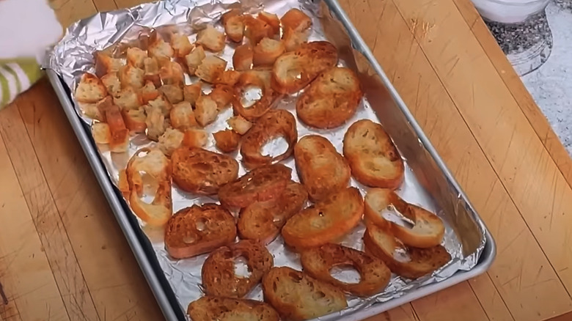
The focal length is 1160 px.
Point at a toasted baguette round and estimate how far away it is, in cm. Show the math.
Position in the image: (403, 253)
Edges: (364, 240), (440, 267)
Apparent size = sqrt((440 - 364)^2 + (267 - 240)^2) = 81 px
True size ≈ 7.4 cm
Distance = focal length * true size / apparent size = 1160 * 7.4 / 81 = 106.0 cm
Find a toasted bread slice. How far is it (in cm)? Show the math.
Position in the image: (350, 258)
Edges: (301, 255), (389, 281)
Apparent size = sqrt((389 - 301)^2 + (281 - 255)^2) = 92 px
True size ≈ 8.3 cm
Distance = focal length * true size / apparent size = 1160 * 8.3 / 92 = 104.7 cm
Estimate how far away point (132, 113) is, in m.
1.14
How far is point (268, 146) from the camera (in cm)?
114.4
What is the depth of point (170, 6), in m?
1.23
